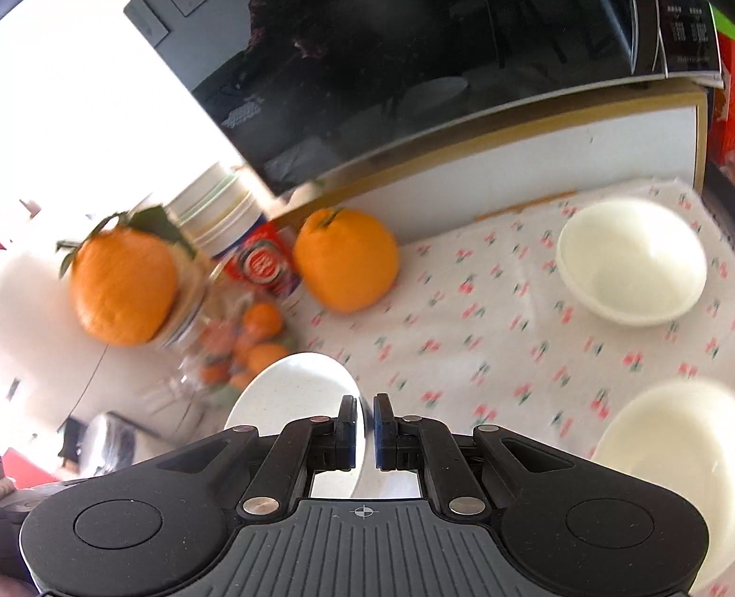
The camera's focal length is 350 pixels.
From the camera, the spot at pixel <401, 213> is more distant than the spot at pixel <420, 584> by 32.8 cm.
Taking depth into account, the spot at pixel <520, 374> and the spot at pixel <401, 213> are 21.1 cm apart.
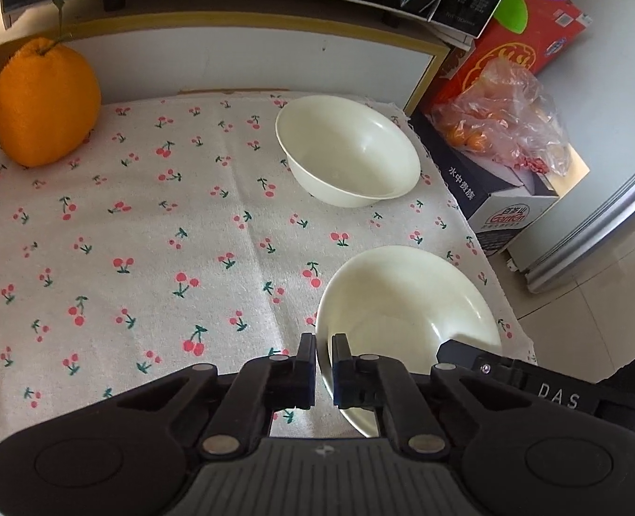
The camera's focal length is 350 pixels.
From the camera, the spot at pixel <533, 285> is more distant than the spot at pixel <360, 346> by 51.0 cm.
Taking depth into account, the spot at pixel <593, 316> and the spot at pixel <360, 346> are 104.3 cm apart.
